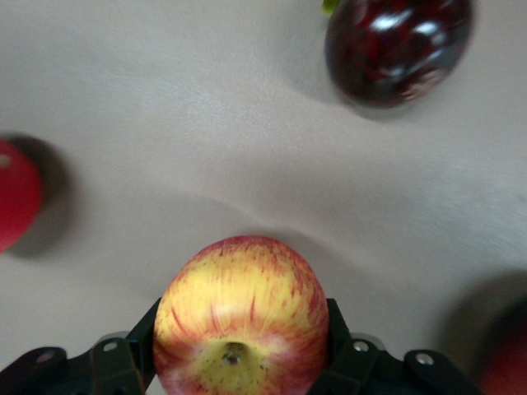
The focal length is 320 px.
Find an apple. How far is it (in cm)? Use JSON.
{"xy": [242, 324], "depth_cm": 10.7}
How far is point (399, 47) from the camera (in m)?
0.12
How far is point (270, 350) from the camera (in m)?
0.11
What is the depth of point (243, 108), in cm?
18.0
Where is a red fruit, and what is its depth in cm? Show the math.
Location: (392, 48)
Endpoints: (325, 53), (463, 53)
Size in the image = 463 - 325 = 138 px
Actual size: about 5.6 cm
Distance = focal length * actual size / size in the image = 320 * 5.6 / 138 = 13.0 cm
